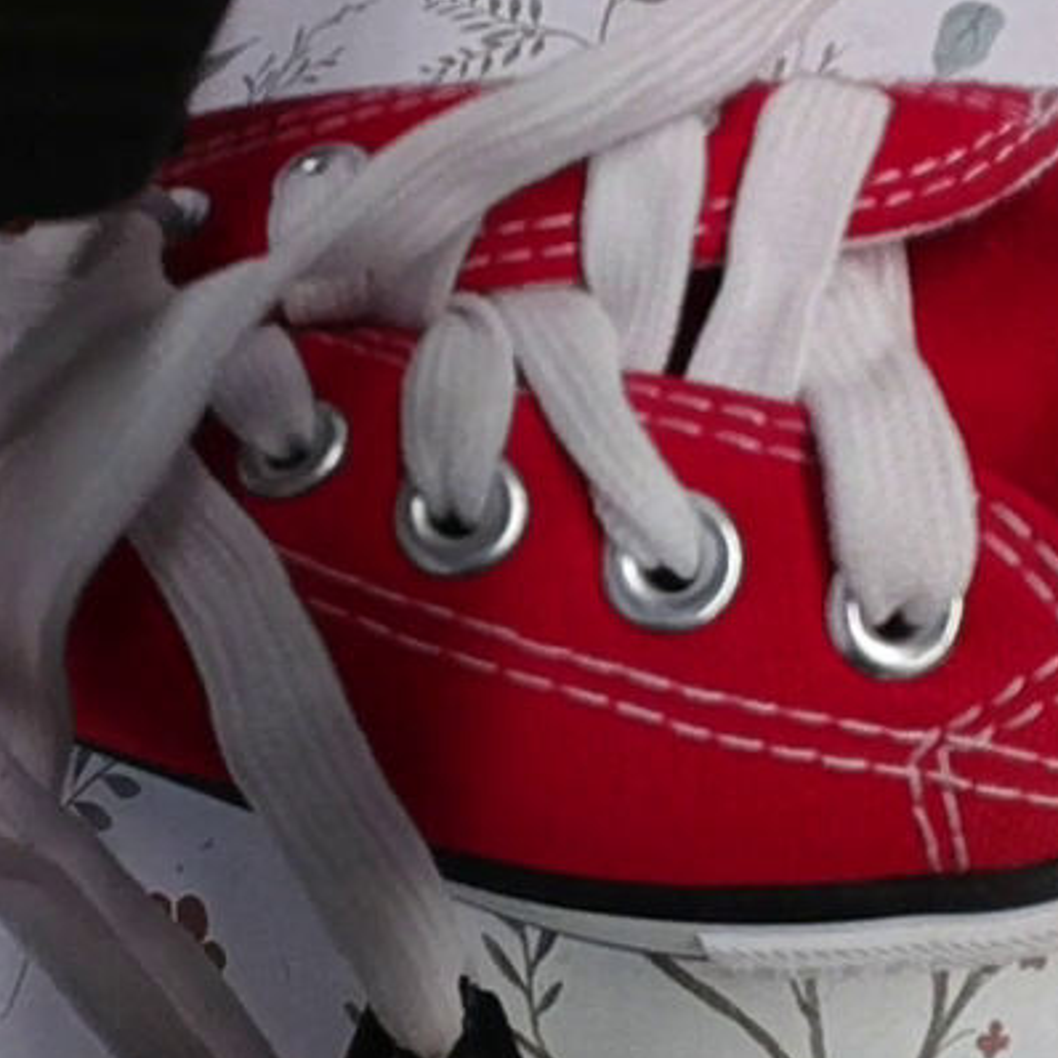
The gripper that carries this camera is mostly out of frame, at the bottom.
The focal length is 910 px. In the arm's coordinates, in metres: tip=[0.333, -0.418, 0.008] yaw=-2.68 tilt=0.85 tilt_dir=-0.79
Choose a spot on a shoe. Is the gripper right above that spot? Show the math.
Shoe: at (761, 487)
Going straight down, the gripper lands at: (447, 1022)
Offset right in the picture ≈ 0.038 m
Offset up in the picture ≈ 0.043 m
Picture right, in the arm's axes = (cos(yaw), sin(yaw)) = (cos(-2.68), sin(-2.68)) = (-0.895, -0.445)
Picture up, in the arm's axes = (-sin(yaw), cos(yaw)) = (0.445, -0.895)
Move = offset right × picture right + offset up × picture up = 0.038 × (-0.895, -0.445) + 0.043 × (0.445, -0.895) = (-0.015, -0.055) m
Target = tip + move = (0.333, -0.418) + (-0.015, -0.055) = (0.318, -0.473) m
Length of the move = √((-0.015)² + (-0.055)²) = 0.057 m
Lined up (within 0.02 m)? 0.057 ≥ 0.02, so no
